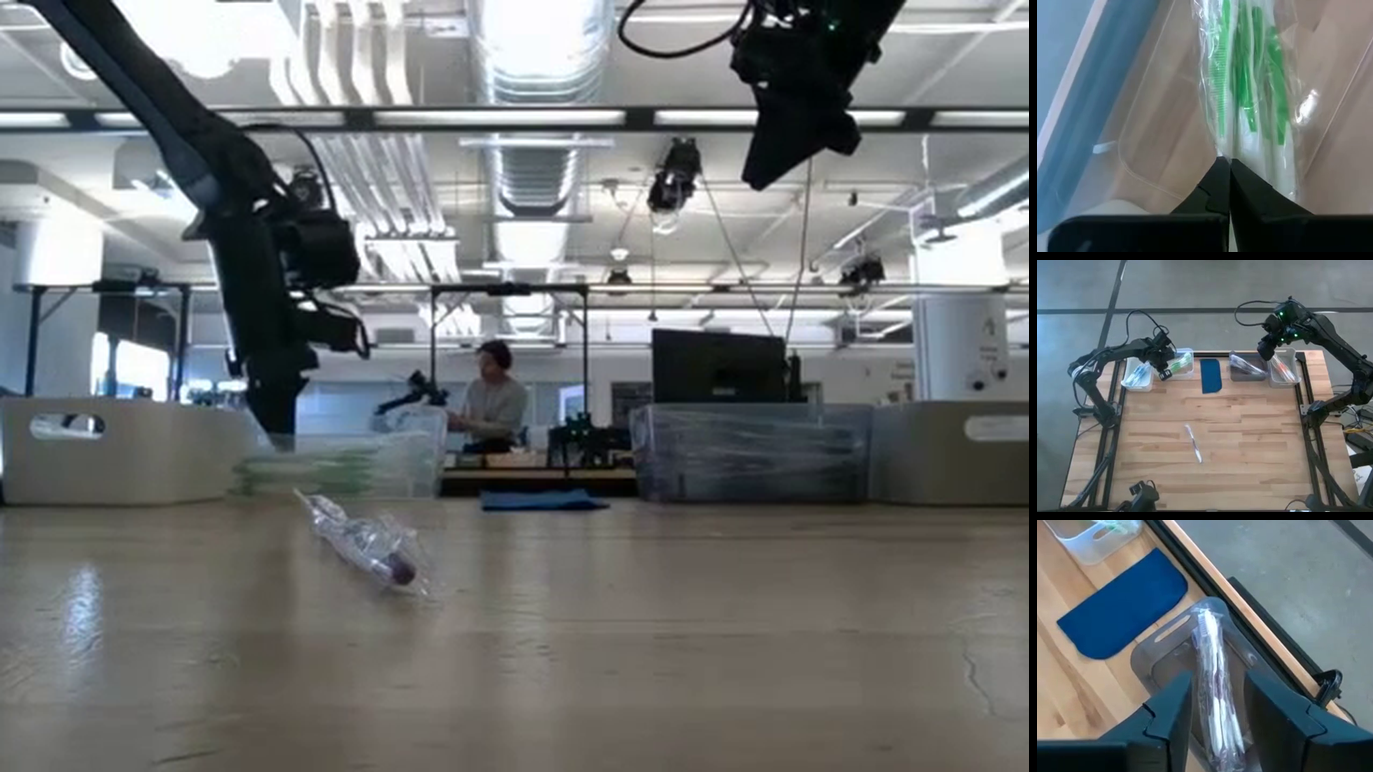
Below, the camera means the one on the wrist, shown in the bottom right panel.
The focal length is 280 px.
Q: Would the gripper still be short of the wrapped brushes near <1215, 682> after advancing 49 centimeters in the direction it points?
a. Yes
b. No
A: b. No
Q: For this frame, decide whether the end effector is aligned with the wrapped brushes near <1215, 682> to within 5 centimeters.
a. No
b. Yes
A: a. No
